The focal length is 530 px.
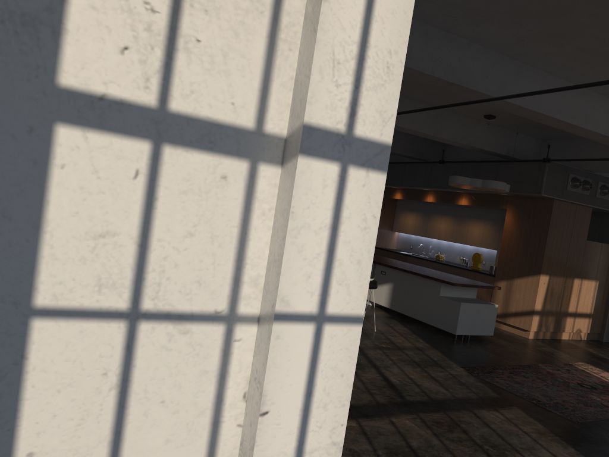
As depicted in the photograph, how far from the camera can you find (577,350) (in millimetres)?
9673

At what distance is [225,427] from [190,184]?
96 centimetres

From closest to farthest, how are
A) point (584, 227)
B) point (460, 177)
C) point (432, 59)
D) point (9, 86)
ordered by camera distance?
point (9, 86) < point (432, 59) < point (460, 177) < point (584, 227)

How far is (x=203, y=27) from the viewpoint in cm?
183

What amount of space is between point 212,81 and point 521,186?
910cm

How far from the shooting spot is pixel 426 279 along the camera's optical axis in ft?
31.5

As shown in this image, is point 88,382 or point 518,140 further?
point 518,140

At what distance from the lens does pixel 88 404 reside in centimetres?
181

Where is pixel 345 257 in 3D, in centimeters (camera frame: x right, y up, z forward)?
(7, -7, 208)

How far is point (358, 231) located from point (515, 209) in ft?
30.6

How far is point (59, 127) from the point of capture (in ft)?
5.44

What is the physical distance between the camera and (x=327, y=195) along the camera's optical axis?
6.58 ft

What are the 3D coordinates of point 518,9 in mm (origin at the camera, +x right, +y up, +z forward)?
(1799, 2165, 4955)

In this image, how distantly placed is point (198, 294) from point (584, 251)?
33.7 ft

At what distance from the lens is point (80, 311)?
5.75ft

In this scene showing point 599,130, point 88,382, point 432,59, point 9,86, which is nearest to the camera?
point 9,86

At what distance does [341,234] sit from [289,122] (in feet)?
1.57

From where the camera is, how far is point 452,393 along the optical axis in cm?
600

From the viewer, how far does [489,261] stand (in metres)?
12.1

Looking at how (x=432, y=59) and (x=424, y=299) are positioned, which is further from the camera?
(x=424, y=299)

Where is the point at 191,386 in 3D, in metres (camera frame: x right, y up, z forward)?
(-0.51, -0.55, 1.98)

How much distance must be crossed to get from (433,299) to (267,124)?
7.84 meters
